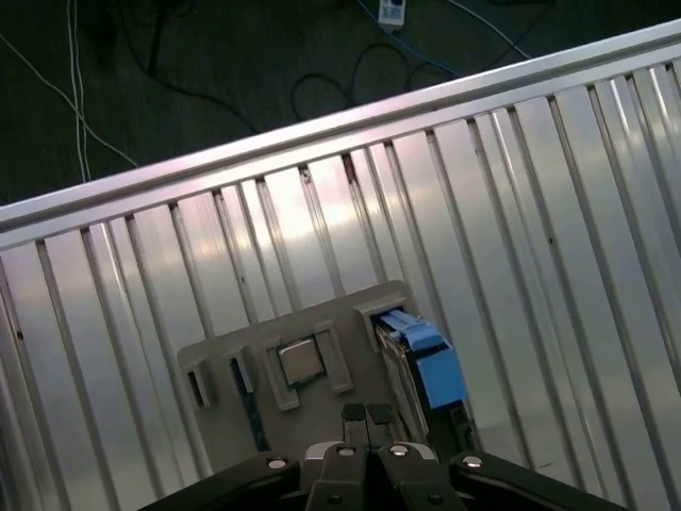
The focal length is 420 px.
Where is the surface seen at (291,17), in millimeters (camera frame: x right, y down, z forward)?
(-137, -709, 1223)

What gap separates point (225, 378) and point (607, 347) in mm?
345

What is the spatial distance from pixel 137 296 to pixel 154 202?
0.084 metres

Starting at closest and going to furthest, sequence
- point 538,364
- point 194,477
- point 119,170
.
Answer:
point 194,477 → point 538,364 → point 119,170

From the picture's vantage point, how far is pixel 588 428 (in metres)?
0.381

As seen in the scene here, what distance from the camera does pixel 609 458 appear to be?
38.1cm

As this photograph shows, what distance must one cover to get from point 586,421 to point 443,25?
3.995 ft

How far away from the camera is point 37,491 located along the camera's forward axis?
0.360 meters

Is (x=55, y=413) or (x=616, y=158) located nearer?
(x=55, y=413)

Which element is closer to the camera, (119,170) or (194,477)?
(194,477)

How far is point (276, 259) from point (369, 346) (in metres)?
0.112

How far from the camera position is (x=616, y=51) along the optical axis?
0.391 meters

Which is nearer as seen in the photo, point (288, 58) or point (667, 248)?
point (667, 248)

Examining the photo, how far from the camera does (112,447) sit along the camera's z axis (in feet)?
1.194

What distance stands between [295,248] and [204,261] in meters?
0.081

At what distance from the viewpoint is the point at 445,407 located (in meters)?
0.220

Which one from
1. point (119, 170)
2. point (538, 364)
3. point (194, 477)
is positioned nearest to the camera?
point (194, 477)

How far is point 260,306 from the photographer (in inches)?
14.72

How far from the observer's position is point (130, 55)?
1.203 metres

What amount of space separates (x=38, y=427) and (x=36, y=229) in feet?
0.565

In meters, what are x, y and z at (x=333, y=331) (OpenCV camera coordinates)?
(-0.004, 0.060, 0.357)

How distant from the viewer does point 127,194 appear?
37.7cm

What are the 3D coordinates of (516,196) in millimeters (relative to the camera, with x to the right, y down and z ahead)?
(165, -59, 389)
